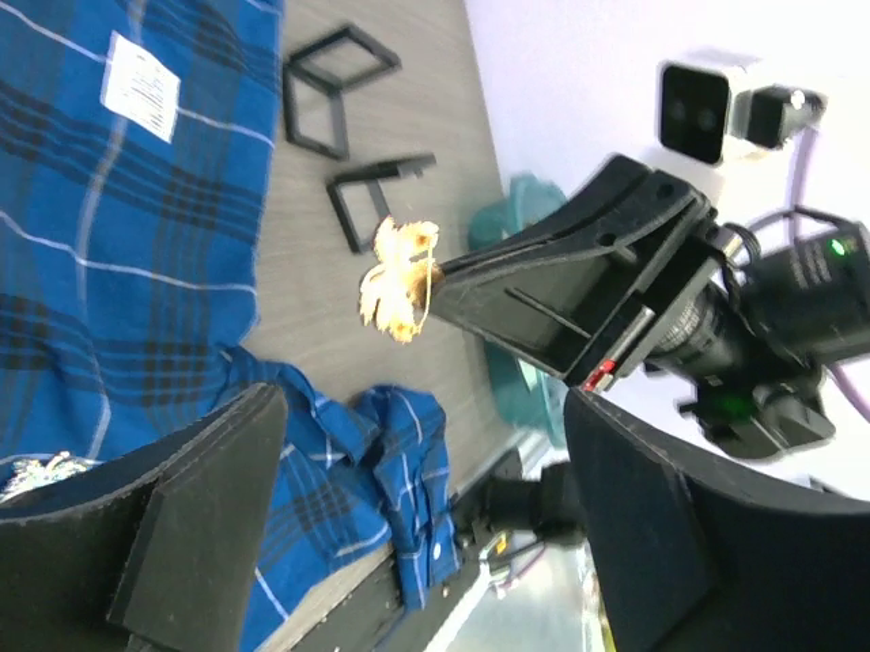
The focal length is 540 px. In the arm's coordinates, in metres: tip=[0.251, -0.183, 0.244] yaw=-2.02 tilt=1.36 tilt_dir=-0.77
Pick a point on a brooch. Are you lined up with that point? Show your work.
Brooch: pixel (397, 283)
Going straight down, the gripper lands at: (60, 439)
Error right in the picture ≈ 0.026 m
Error up in the picture ≈ 0.050 m
Picture right, in the arm's axes = (cos(yaw), sin(yaw)) = (cos(-2.02), sin(-2.02)) = (-0.434, -0.901)
Picture up, in the arm's axes = (-sin(yaw), cos(yaw)) = (0.901, -0.434)
Move = error right * picture right + error up * picture up = 0.026 * (-0.434, -0.901) + 0.050 * (0.901, -0.434) = (0.034, -0.045) m
Goal = tip + move = (0.251, -0.183) + (0.034, -0.045) = (0.285, -0.228) m
Distance to move = sqrt(0.034^2 + (-0.045)^2) = 0.056 m
Lined up (within 0.02 m)? 0.056 >= 0.02, so no
